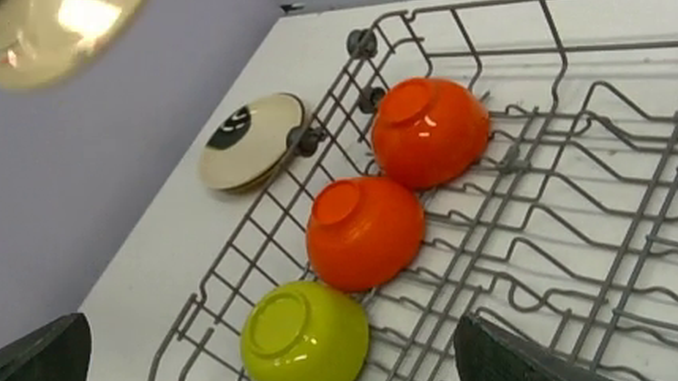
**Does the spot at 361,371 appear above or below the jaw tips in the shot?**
below

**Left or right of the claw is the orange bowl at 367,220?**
right

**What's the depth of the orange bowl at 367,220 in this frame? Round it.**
51 cm

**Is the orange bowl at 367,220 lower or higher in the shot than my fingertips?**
higher

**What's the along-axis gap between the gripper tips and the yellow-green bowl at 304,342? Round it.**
16 cm

